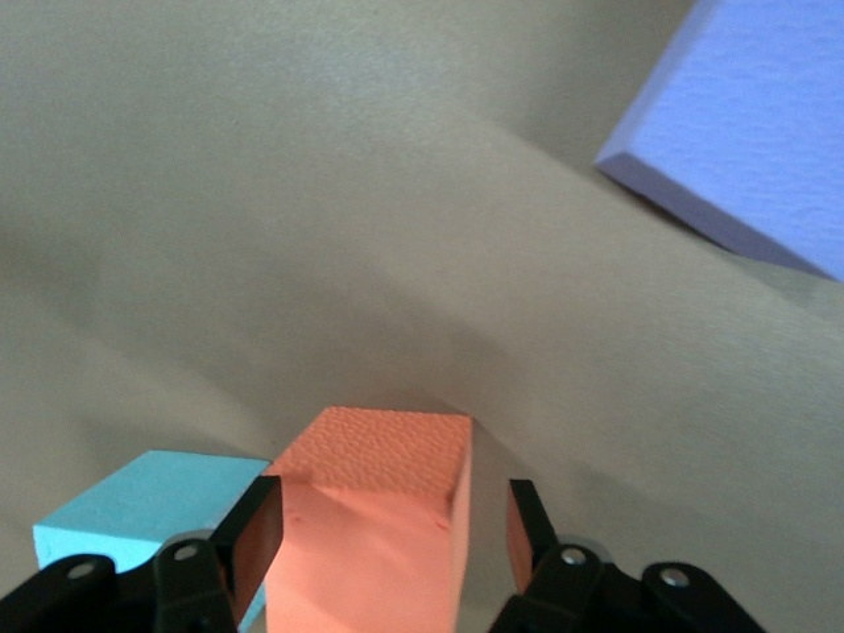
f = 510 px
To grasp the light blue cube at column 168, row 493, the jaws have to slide left.
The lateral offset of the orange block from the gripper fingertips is 6 mm to the left.
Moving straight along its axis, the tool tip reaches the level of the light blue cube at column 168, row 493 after 35 mm.
